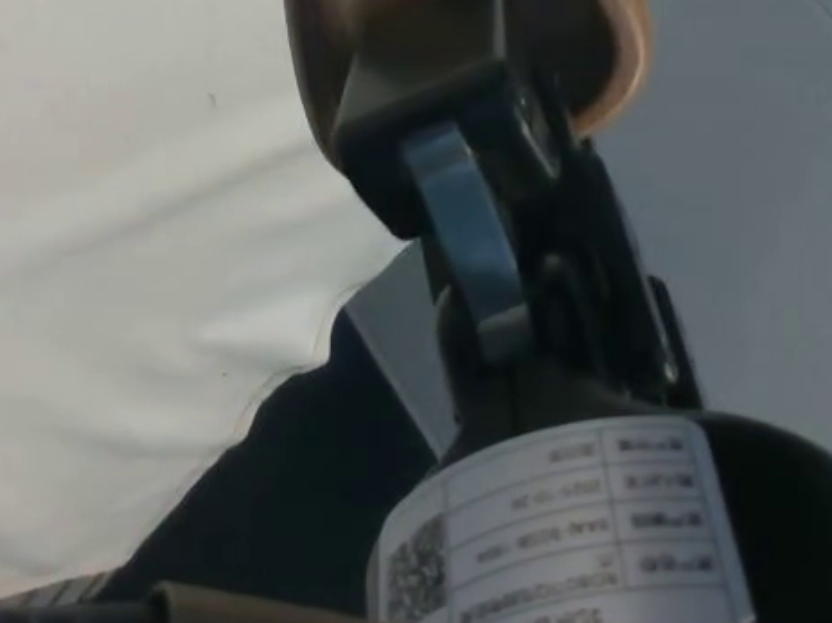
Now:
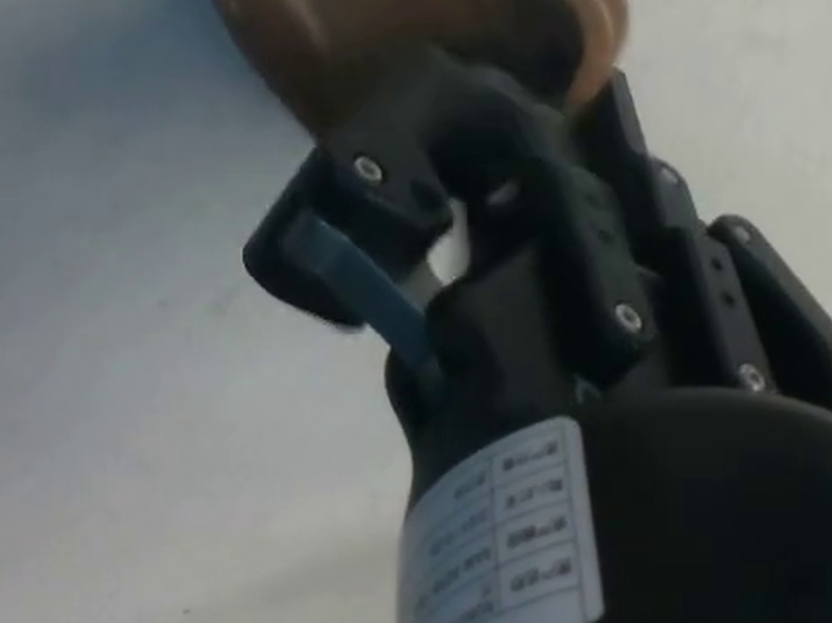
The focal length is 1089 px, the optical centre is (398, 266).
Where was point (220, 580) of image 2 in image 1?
[14, 250]
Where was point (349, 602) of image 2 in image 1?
[112, 256]
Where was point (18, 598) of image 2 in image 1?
out of view
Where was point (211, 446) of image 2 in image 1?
out of view
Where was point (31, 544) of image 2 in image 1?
out of view
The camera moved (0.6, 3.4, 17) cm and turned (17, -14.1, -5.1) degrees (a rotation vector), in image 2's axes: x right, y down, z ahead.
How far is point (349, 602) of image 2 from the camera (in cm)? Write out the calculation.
In image 1: (112, 256)
Lens distortion: small
With the camera's turn undone = (112, 256) rotated by (-17, 14.1, 5.1) degrees = (370, 570)
Shift in y = 570 - 602 = -32 px
Pixels from centre = 570 - 266 = 304 px
Depth = (focal length * move down - pixels from centre * move ahead) / shift = (1089 * 3.4 - 304 * 17) / (-32) = (3702.6 - 5168) / (-32) = -1465.4 / (-32) = 45.8 cm
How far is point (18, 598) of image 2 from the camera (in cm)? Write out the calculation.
In image 1: out of view, so can't triangulate
Depth ≈ 38.9 cm
